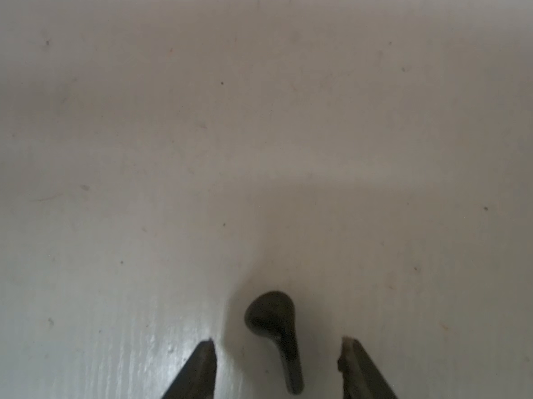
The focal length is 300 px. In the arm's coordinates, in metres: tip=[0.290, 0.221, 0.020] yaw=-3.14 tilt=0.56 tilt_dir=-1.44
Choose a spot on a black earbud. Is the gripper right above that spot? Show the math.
Black earbud: at (271, 310)
Where the gripper would land: (275, 353)
Offset right in the image ≈ -0.001 m
Offset up in the image ≈ 0.013 m
Image right, in the arm's axes = (cos(yaw), sin(yaw)) = (cos(-3.14), sin(-3.14)) = (-1.000, -0.002)
Image up, in the arm's axes = (-sin(yaw), cos(yaw)) = (0.002, -1.000)
Move = offset right · image right + offset up · image up = -0.001 · (-1.000, -0.002) + 0.013 · (0.002, -1.000) = (0.001, -0.013) m
New position = tip + move = (0.290, 0.221) + (0.001, -0.013) = (0.291, 0.208) m
Distance to move = √(0.001² + (-0.013)²) = 0.013 m
Lined up (within 0.02 m)? 0.013 < 0.02, so yes
